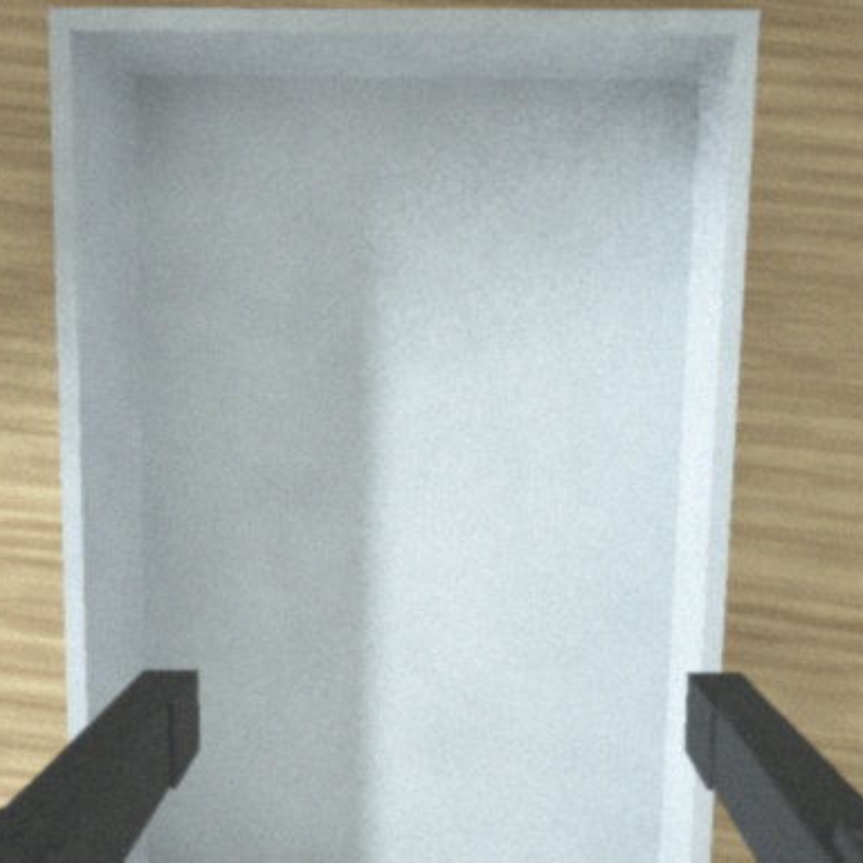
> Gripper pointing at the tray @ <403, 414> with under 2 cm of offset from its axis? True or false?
False.
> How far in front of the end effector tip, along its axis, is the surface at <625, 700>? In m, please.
0.101 m.
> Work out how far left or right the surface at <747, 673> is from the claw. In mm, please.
Right 88 mm.
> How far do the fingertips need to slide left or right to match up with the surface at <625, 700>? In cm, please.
Right 5.3 cm.
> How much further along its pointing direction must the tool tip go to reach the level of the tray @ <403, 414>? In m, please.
0.105 m.
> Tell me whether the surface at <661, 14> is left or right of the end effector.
Right.
